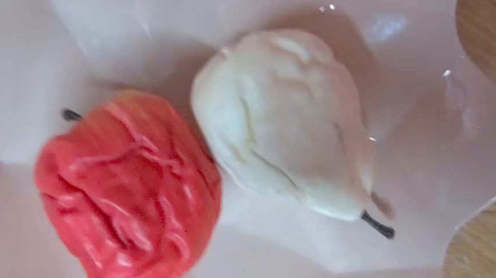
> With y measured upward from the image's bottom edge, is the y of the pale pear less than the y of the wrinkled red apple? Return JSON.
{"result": "no"}
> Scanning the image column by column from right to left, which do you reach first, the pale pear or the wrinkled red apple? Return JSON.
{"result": "the pale pear"}
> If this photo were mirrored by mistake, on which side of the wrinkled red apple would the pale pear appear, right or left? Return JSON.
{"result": "left"}
